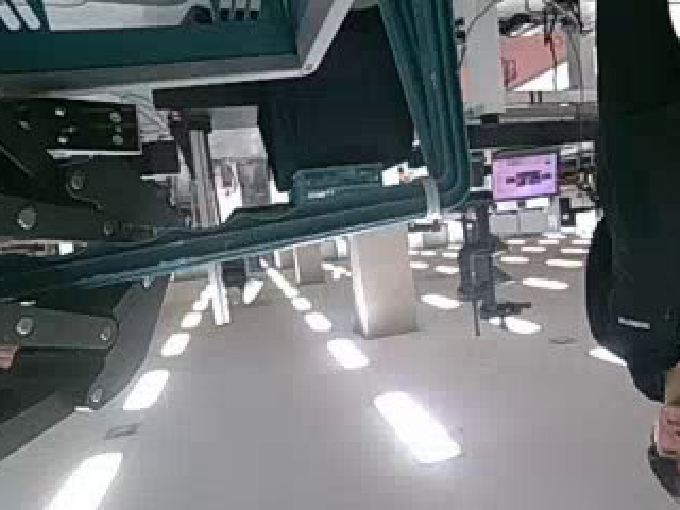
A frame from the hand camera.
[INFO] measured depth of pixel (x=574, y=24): 6.7 ft
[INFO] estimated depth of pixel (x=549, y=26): 6.7 ft
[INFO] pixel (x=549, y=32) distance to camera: 6.8 ft
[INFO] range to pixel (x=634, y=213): 3.5 ft
